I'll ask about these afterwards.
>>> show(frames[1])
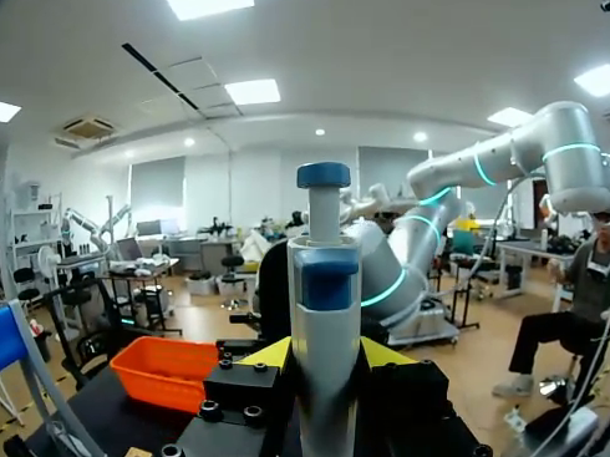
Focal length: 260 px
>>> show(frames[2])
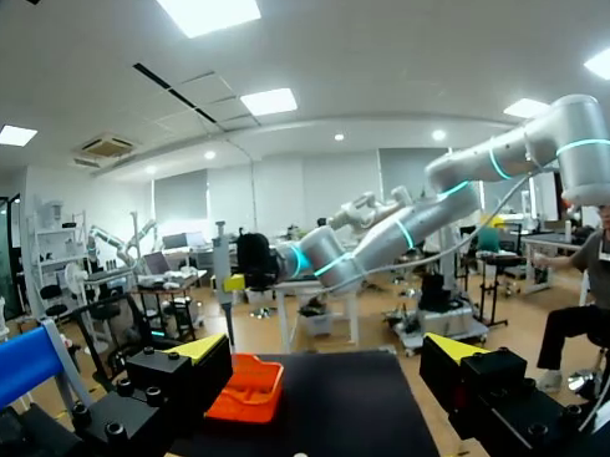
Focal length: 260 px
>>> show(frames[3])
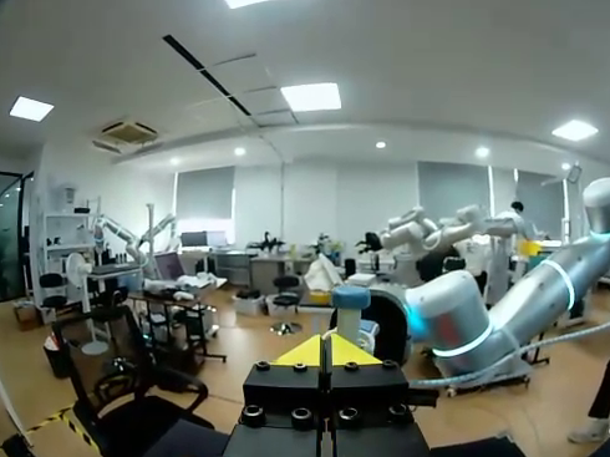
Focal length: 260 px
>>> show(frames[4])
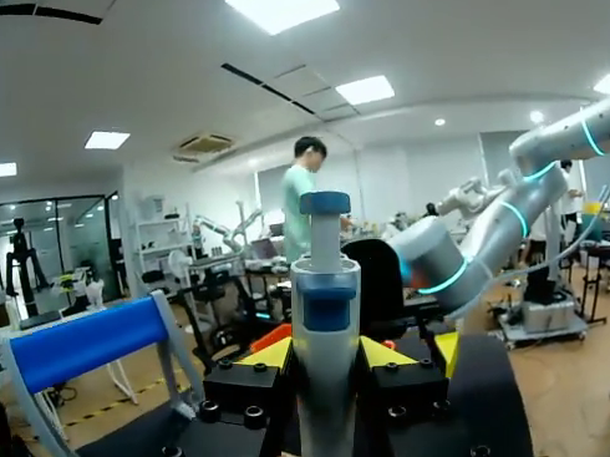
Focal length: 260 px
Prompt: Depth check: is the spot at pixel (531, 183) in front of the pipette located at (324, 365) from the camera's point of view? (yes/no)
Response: No.

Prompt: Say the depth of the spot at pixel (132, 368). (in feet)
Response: It's roughly 5.9 feet from the lens.

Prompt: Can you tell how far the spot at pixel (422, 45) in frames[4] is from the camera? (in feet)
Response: Close to 6.1 feet.

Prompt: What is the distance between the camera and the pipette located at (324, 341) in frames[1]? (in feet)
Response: It's about 0.3 feet away.

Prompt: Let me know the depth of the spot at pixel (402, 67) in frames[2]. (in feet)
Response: It's 7.3 feet away.

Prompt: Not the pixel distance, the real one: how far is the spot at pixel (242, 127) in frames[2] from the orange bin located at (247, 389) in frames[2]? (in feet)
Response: My estimate is 12.6 feet.

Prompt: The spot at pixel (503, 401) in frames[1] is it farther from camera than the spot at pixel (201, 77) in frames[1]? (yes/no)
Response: No.

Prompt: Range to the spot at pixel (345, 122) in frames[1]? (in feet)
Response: 12.6 feet, roughly.

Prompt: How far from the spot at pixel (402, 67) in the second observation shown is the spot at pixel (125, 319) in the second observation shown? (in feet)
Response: 13.2 feet

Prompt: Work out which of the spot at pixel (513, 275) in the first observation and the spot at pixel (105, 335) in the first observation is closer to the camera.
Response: Closer: the spot at pixel (105, 335) in the first observation

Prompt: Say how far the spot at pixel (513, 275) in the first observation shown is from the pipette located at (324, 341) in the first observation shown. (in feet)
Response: I get 13.6 feet.

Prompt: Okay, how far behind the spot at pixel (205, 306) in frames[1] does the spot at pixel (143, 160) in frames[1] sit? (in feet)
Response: Depth difference is 6.2 feet.

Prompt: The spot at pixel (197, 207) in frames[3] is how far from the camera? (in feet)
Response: About 17.9 feet.

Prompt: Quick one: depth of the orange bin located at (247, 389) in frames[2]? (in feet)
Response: I'd estimate 1.7 feet.

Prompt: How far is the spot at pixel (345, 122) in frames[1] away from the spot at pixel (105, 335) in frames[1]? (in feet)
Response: 12.9 feet or so.

